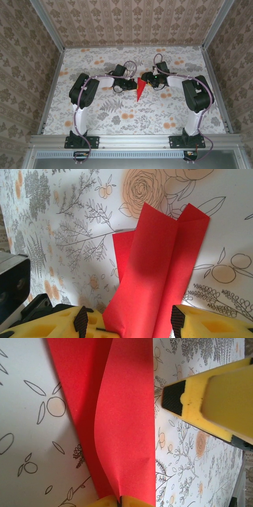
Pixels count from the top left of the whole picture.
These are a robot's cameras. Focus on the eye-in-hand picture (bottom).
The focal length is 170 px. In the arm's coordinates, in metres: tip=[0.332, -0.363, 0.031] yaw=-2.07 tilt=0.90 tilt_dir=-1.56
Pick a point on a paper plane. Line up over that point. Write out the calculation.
Paper plane: pixel (123, 423)
Going straight down, the gripper lands at: (102, 498)
Offset right in the image ≈ 0.011 m
Offset up in the image ≈ 0.044 m
Image right, in the arm's axes = (cos(yaw), sin(yaw)) = (cos(-2.07), sin(-2.07)) = (-0.479, -0.878)
Image up, in the arm's axes = (-sin(yaw), cos(yaw)) = (0.878, -0.479)
Move = offset right × image right + offset up × image up = 0.011 × (-0.479, -0.878) + 0.044 × (0.878, -0.479) = (0.033, -0.031) m
Target = tip + move = (0.332, -0.363) + (0.033, -0.031) = (0.365, -0.394) m
Distance to move = √(0.033² + (-0.031)²) = 0.045 m
Lined up before the move (within 0.02 m)? 0.045 ≥ 0.02, so no
